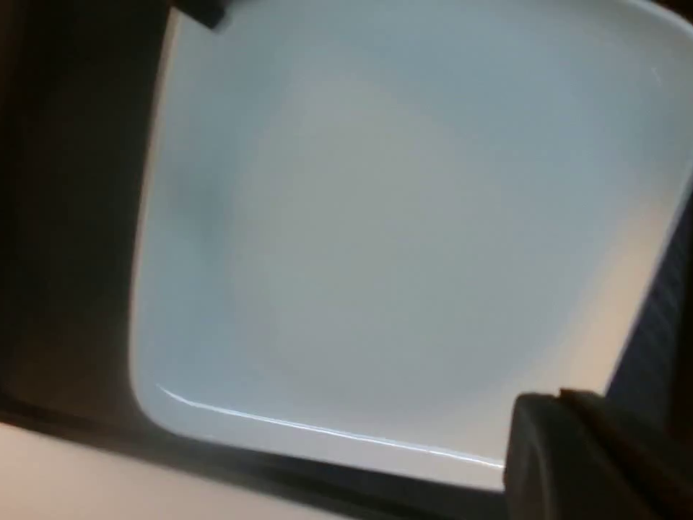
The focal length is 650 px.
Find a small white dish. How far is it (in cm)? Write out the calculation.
Position in the image: (424, 161)
Opposite edges: (145, 185), (659, 258)
Apparent span = sqrt((659 - 145)**2 + (258 - 185)**2) = 519 px
Actual span ~ 27.5 cm
Depth = focal length * actual span / apparent span = 650 * 27.5 / 519 = 34.4 cm
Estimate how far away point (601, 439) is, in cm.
9.3
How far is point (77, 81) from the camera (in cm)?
36.7
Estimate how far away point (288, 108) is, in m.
0.358
